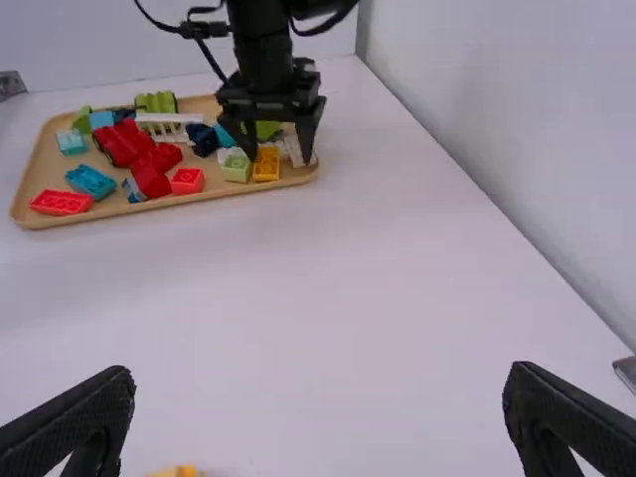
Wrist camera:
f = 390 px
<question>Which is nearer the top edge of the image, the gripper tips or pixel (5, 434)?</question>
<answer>the gripper tips</answer>
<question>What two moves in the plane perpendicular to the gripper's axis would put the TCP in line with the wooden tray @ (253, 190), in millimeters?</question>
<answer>86 millimetres to the left; 84 millimetres down</answer>
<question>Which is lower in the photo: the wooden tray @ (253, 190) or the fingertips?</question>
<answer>the fingertips</answer>
